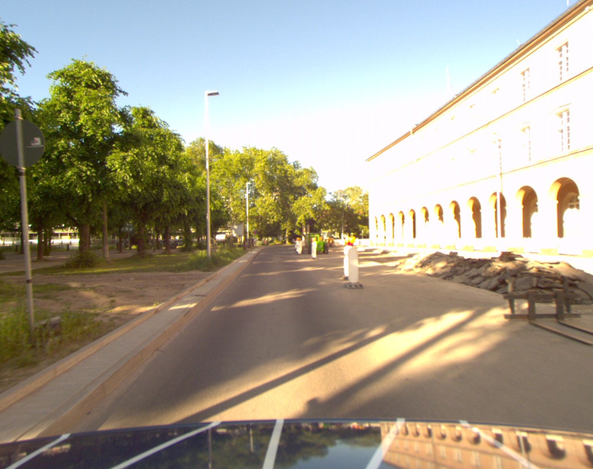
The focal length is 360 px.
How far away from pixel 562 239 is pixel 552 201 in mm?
4686

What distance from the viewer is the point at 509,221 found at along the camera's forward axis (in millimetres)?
26265

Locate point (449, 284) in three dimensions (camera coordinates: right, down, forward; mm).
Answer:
(5107, 1695, 12305)

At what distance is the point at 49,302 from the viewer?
8.35 m

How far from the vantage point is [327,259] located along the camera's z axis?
84.5 feet

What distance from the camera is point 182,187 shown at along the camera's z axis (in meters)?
24.1

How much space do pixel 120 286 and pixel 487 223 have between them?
2730cm

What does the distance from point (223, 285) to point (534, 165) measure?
870 inches

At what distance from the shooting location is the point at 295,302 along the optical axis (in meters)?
9.10

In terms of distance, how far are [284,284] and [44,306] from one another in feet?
23.0

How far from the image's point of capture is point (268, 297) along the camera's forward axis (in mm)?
9966

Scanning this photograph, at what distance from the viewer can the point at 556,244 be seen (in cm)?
2267

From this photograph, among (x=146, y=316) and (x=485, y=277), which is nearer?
(x=146, y=316)

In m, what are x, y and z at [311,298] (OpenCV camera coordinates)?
(0.37, 1.72, 9.55)

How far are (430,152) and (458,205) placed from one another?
21.4ft

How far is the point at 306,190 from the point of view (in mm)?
77273

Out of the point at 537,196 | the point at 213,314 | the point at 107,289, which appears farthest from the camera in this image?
the point at 537,196

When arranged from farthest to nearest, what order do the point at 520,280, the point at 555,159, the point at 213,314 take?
the point at 555,159
the point at 520,280
the point at 213,314

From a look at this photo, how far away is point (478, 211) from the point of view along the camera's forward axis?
35.5 m

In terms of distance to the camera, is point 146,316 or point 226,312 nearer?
point 146,316

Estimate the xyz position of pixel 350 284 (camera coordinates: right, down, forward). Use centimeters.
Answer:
(157, 152, 1088)

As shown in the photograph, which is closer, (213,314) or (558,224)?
(213,314)

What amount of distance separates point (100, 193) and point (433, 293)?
48.0 feet
